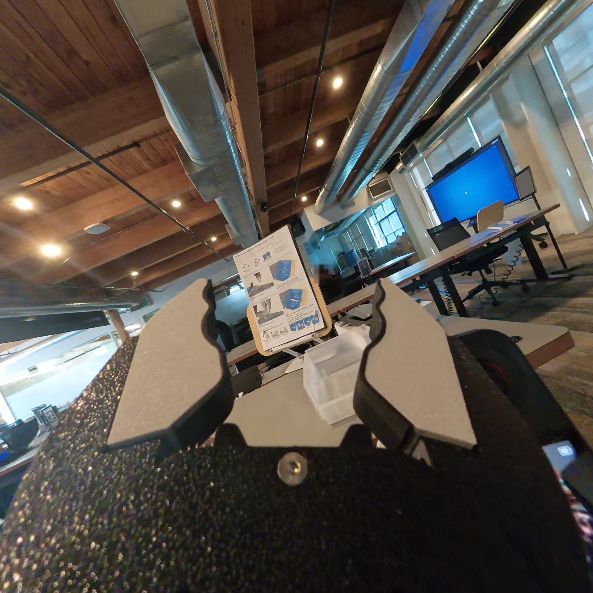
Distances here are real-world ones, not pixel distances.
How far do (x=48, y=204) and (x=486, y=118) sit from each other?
24.090 feet

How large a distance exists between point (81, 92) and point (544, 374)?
410.9 cm

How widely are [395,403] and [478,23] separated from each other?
13.416ft

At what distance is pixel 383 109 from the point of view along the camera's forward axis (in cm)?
341.1

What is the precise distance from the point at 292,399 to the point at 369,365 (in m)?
0.740

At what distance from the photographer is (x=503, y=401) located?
66 millimetres

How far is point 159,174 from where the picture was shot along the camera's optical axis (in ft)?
11.446

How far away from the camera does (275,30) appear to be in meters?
2.378

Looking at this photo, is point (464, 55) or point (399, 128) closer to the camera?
point (464, 55)

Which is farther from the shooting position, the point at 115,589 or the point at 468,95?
the point at 468,95

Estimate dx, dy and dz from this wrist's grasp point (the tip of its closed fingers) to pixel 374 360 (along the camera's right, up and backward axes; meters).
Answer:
(0.025, -0.030, 0.066)

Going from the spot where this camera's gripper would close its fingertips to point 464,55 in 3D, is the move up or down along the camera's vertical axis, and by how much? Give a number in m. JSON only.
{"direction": "up", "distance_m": 2.775}

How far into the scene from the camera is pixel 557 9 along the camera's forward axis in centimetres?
287.8

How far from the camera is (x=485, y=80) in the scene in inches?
150.06

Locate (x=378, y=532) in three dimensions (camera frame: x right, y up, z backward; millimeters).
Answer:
(14, -39, -41)

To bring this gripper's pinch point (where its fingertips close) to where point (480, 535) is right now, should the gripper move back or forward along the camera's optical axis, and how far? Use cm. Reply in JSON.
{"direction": "back", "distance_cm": 10.2}

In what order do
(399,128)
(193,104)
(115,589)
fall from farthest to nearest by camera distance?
1. (399,128)
2. (193,104)
3. (115,589)

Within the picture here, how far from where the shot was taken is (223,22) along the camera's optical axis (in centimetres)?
163.0

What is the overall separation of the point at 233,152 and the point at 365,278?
2759 mm

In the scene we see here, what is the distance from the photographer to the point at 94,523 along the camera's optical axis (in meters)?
0.043

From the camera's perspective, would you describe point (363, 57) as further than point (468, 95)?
No

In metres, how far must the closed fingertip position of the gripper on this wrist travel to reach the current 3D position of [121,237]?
5.581

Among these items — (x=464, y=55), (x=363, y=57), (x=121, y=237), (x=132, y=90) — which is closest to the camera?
(x=132, y=90)

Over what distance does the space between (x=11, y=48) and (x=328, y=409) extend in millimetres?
3060

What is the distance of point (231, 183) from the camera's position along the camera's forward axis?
3010 mm

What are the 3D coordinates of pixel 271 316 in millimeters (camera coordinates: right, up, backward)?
(-99, -79, -1005)

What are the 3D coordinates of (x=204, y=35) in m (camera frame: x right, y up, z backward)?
(-0.813, 2.313, -2.209)
